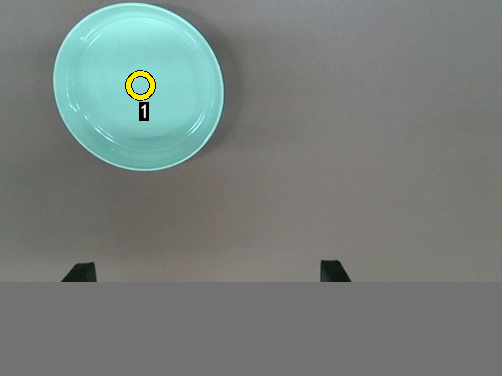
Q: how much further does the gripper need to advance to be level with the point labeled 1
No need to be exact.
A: 31 centimeters
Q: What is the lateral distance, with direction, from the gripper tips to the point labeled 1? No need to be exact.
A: Left 10 centimeters
